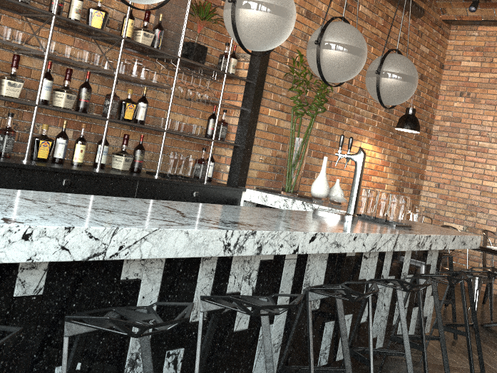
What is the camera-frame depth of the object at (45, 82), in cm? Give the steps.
Edge pixels: (50, 60), (43, 104)
True size across the view ≈ 29.3 cm
Size in pixels = √((50 − 43)² + (104 − 60)²) = 45 px
Focal length ≈ 630 px
Distance = focal length × true size / size in pixels = 630 × 29.3 / 45 = 410.2 cm
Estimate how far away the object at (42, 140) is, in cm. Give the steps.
Edge pixels: (46, 124), (38, 161)
True size across the view ≈ 25.2 cm
Size in pixels = √((46 − 38)² + (161 − 124)²) = 38 px
Distance = focal length × true size / size in pixels = 630 × 25.2 / 38 = 417.8 cm
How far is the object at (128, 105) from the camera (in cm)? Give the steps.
Edge pixels: (129, 89), (126, 121)
True size across the view ≈ 24.1 cm
Size in pixels = √((129 − 126)² + (121 − 89)²) = 32 px
Distance = focal length × true size / size in pixels = 630 × 24.1 / 32 = 474.5 cm
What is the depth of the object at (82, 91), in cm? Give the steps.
Edge pixels: (89, 70), (80, 112)
True size across the view ≈ 29.6 cm
Size in pixels = √((89 − 80)² + (112 − 70)²) = 43 px
Distance = focal length × true size / size in pixels = 630 × 29.6 / 43 = 433.7 cm
